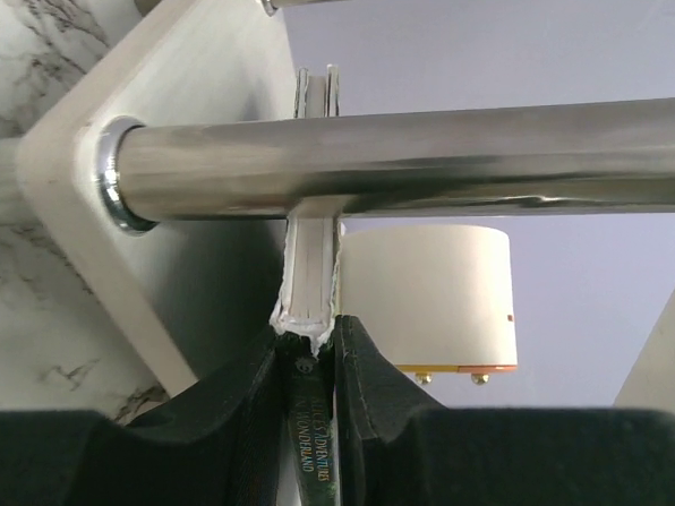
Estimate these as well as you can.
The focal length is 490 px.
Pixel column 540, row 89 and pixel column 424, row 128: distance?
A: 16 inches
B: 29 inches
A
Please tell me the depth of pixel column 485, row 13 as seen from the camera.
A: 4 inches
B: 29 inches
C: 8 inches
D: 15 inches
D
Out of pixel column 265, row 102 and pixel column 667, row 362, which is closer in?
A: pixel column 265, row 102
B: pixel column 667, row 362
A
I want to know how far pixel column 370, row 367 is from the camera.
A: 4 inches
B: 2 inches
A
